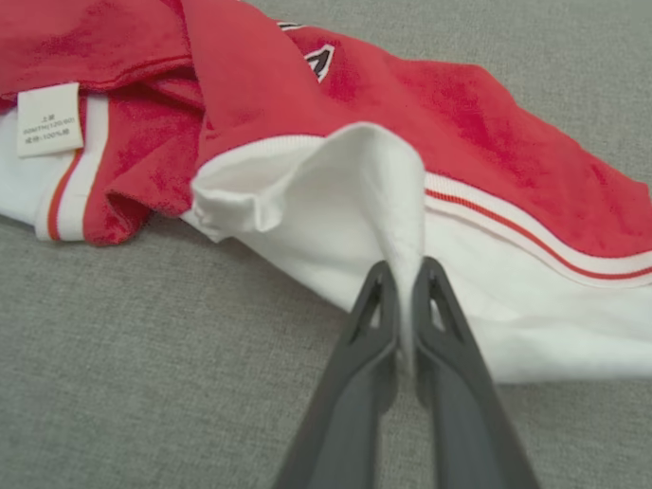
Query: Please verify whether the lens is less than 6 cm from point (558, 268). Return a boolean.
Result: False
Query: Can you tell how far point (635, 238) is from the camera? Give it in cm.
Result: 14.9 cm.
Query: How much more distant than point (636, 319) is point (590, 208)? Give it in cm.
Result: 3.1 cm.
Query: Estimate the camera's range to point (207, 94). Give it in cm.
Result: 17.0 cm.
Query: Tell me which of point (17, 25) and point (249, 1) is more distant from the lens.
Result: Point (249, 1).
